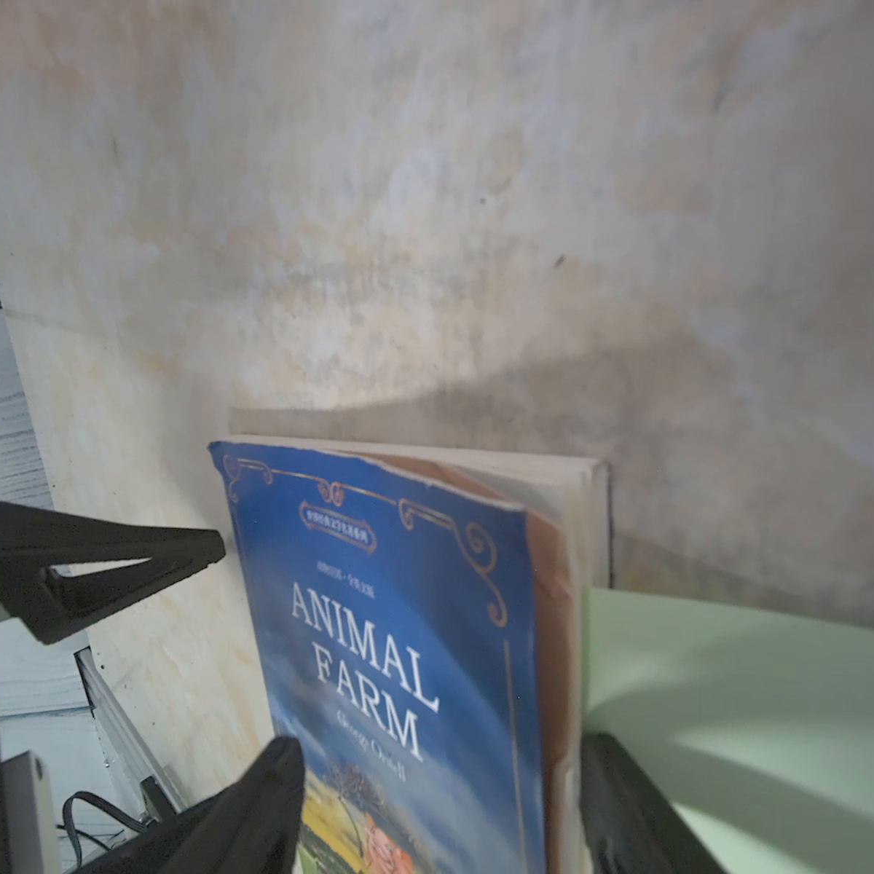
### Going straight, would the gripper come within 30 mm of the cover at pixel <385, 566>? (Y/N)
Y.

### relative to the green sticky note, is the cover at pixel <385, 566> left or right in the picture?
left

### Is the cover at pixel <385, 566> closer to the camera or farther from it than the green sticky note?
farther

### Which way in the image should the gripper move, vertically, to back off from the green sticky note? Reply with up or down.
down

